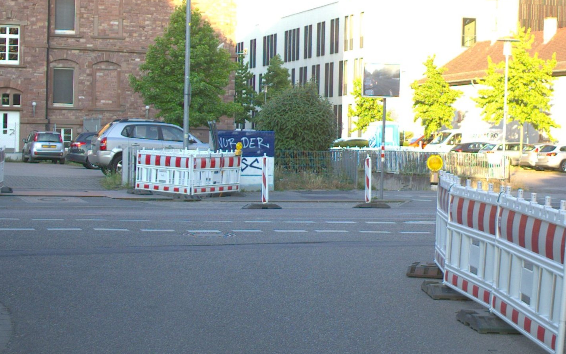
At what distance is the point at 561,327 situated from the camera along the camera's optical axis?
9528mm

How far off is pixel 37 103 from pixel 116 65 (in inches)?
188

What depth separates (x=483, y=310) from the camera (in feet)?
41.9

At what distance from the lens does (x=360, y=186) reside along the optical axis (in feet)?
125

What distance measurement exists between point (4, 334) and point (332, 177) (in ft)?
94.7

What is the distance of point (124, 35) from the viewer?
72558 mm

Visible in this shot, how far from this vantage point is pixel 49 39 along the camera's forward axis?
233 ft

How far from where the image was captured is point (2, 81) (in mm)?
70350

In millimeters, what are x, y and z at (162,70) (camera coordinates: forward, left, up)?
(65140, 5778, 5067)

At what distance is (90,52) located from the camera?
72.1 m

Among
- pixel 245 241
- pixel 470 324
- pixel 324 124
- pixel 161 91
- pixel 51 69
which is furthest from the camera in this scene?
pixel 51 69

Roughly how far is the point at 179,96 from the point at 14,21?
35.3 ft

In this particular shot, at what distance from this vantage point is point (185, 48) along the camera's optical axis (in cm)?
7355

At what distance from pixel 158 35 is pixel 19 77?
7819 millimetres

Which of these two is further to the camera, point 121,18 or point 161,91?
point 121,18

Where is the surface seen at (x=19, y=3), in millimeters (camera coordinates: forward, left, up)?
(70456, 13668, 8926)

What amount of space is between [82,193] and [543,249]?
26.4m

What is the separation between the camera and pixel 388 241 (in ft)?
66.8

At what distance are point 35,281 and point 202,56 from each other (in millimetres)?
51177

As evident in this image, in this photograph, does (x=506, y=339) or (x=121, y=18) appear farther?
(x=121, y=18)

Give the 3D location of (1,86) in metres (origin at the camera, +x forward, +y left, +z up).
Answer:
(70.35, 14.56, 4.67)

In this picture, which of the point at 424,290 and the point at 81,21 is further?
the point at 81,21

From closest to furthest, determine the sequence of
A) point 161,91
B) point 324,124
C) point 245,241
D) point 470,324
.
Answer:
point 470,324 → point 245,241 → point 324,124 → point 161,91
